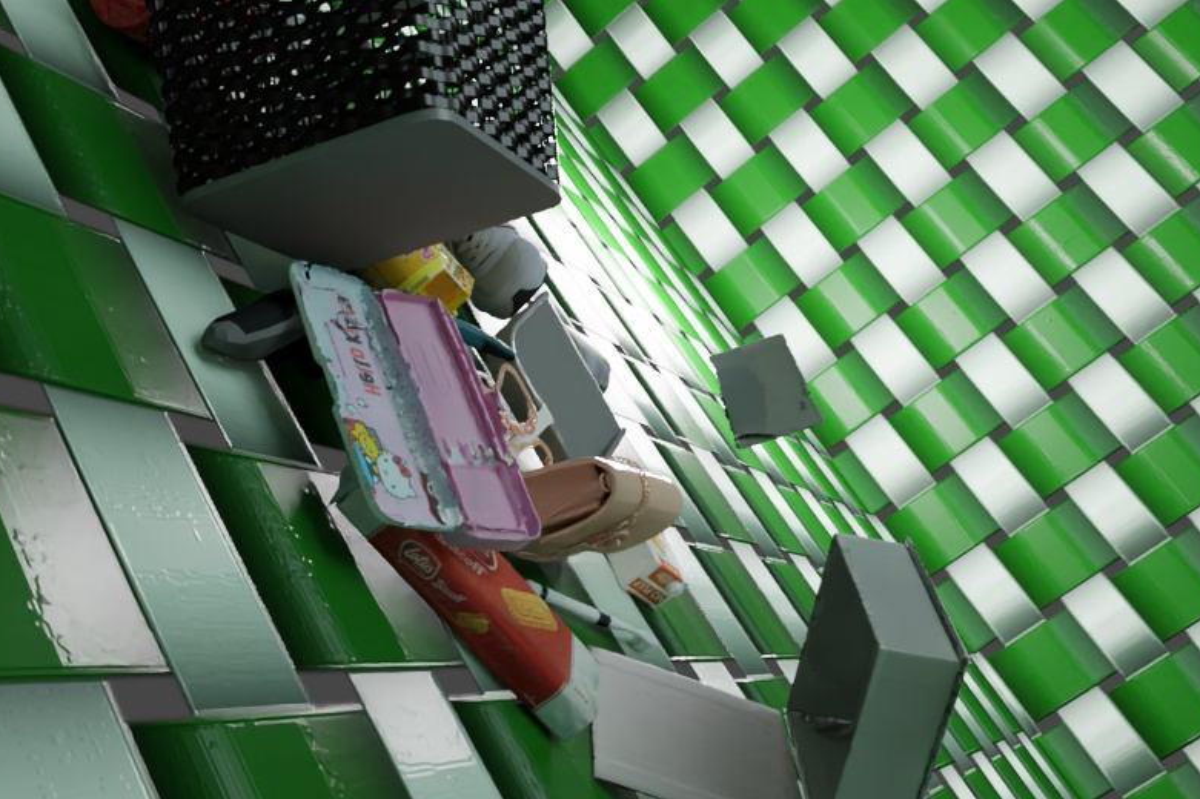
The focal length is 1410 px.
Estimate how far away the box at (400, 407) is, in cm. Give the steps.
Opposite edges: (293, 263), (534, 539)
Actual size across the view ≈ 23.7 cm
Size in the image = √((534 − 293)² + (539 − 263)²) = 366 px
Depth = focal length × actual size / size in the image = 1410 × 23.7 / 366 = 91.3 cm
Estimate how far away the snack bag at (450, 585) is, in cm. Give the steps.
Opposite edges: (346, 467), (595, 716)
Actual size across the view ≈ 22.8 cm
Size in the image = √((595 − 346)² + (716 − 467)²) = 352 px
Depth = focal length × actual size / size in the image = 1410 × 22.8 / 352 = 91.3 cm
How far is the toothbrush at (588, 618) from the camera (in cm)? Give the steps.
Opposite edges: (532, 590), (661, 646)
Actual size across the view ≈ 11.0 cm
Size in the image = √((661 − 532)² + (646 − 590)²) = 141 px
Depth = focal length × actual size / size in the image = 1410 × 11.0 / 141 = 110.0 cm
